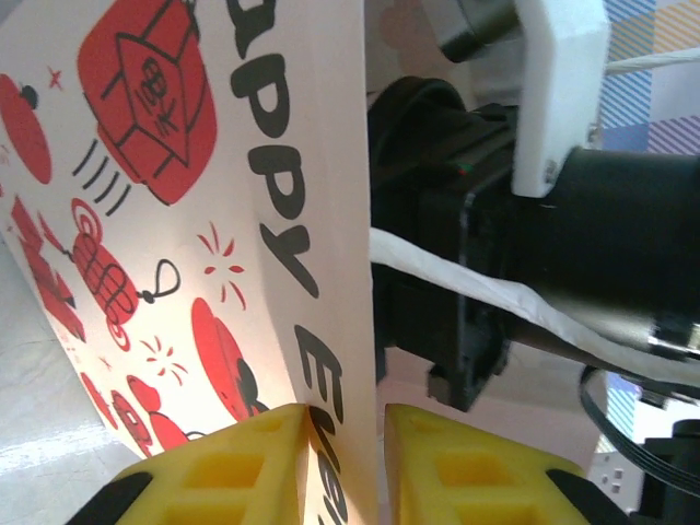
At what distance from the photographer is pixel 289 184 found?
7.1 centimetres

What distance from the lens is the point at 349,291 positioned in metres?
0.070

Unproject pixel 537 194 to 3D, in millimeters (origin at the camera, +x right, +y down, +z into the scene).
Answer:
(43, -15, 94)

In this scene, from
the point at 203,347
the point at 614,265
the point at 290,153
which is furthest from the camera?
the point at 203,347

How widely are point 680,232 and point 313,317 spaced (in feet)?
0.241

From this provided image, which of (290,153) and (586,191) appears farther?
(586,191)

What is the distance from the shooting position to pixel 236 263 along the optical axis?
0.096 metres

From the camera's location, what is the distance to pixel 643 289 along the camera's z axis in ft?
0.280

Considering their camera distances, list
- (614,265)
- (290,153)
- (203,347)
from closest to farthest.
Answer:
(290,153) < (614,265) < (203,347)

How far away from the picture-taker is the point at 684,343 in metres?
0.084

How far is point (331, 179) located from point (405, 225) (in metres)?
0.034

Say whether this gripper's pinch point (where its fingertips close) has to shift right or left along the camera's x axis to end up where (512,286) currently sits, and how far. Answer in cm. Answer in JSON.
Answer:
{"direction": "right", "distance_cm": 3.5}

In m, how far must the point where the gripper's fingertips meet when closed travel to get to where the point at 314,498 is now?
0.029

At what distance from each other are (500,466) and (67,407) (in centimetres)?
28.5

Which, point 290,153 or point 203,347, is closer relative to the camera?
point 290,153

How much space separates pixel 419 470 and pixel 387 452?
1.05 inches

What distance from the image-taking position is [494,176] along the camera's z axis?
0.089m

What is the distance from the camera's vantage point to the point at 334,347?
78 millimetres

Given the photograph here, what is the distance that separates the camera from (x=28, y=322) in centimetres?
24.9

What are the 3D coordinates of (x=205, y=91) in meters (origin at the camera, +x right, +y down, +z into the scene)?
(-0.025, -0.031, 0.078)

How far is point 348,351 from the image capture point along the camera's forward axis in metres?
0.075

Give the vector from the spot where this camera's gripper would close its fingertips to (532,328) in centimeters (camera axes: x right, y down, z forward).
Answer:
(4.5, -1.9, 1.2)

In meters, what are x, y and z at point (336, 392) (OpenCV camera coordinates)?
(-0.001, 0.025, 0.082)

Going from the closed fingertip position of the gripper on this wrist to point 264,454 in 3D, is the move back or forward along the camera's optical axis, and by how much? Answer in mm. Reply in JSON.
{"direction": "back", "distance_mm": 24}

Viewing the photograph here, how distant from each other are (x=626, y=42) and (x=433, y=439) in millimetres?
868

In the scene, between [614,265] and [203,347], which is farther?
[203,347]

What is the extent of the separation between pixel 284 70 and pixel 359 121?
1.5 cm
